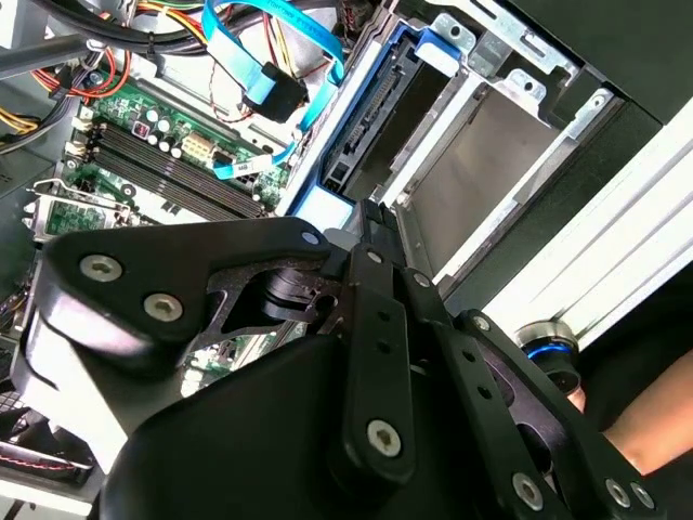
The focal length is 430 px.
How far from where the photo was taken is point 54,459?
0.300m

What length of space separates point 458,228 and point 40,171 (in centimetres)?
31.2

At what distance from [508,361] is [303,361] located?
2.27 inches

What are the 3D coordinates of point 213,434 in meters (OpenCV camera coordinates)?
(-0.019, 0.025, 0.061)

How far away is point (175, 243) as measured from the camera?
8.8 centimetres

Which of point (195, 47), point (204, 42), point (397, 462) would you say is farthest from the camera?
point (195, 47)

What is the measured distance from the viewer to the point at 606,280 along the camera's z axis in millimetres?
408

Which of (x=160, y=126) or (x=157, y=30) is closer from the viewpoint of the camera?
(x=157, y=30)

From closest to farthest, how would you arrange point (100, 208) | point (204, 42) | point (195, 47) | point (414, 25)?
point (414, 25) → point (204, 42) → point (195, 47) → point (100, 208)

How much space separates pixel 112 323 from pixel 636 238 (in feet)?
1.436

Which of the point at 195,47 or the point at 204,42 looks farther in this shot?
the point at 195,47

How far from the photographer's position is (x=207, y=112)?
317 mm

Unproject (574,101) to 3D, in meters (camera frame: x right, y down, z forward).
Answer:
(0.085, -0.058, 0.157)

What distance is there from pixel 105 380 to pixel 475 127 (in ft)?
0.934

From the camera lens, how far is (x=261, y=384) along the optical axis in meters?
0.073

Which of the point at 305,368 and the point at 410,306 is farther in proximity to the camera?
the point at 410,306

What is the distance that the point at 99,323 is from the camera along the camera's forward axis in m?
0.066

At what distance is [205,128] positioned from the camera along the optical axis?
314mm

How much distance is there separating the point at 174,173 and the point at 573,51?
27.8cm

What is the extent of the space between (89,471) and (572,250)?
0.439m

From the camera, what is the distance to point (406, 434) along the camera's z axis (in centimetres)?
6.7

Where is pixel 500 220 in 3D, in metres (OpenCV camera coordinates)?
(0.067, -0.016, 0.185)

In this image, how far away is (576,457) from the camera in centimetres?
8.8
